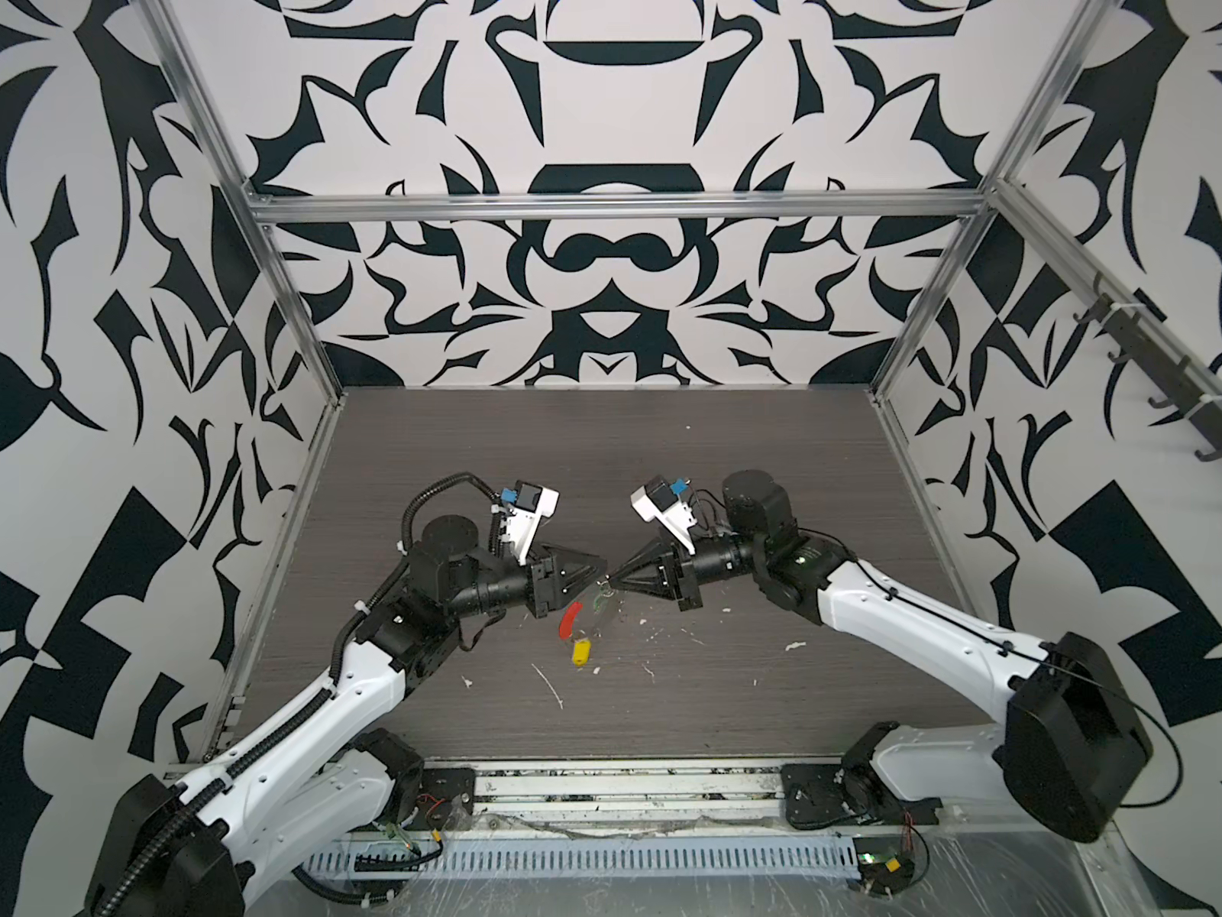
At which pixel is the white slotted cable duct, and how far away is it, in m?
(452, 859), 0.712 m
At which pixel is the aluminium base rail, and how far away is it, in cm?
(504, 790), 76.6 cm
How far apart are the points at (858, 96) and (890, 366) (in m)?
0.550
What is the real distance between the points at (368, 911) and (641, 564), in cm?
51.5
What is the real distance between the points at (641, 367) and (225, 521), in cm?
81.8
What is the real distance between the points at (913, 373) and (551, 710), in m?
0.963
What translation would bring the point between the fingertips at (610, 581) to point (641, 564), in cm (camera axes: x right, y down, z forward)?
3.6, -2.5, -2.1
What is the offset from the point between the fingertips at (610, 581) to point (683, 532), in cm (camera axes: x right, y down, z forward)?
8.4, -6.3, -2.3
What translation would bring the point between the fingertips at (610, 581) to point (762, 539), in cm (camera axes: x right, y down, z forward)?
15.9, -6.3, -8.1
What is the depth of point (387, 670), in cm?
53.2
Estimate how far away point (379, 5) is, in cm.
75.4
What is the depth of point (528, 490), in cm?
65.3
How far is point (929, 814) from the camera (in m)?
0.732
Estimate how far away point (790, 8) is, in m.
0.760
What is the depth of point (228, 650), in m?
0.924
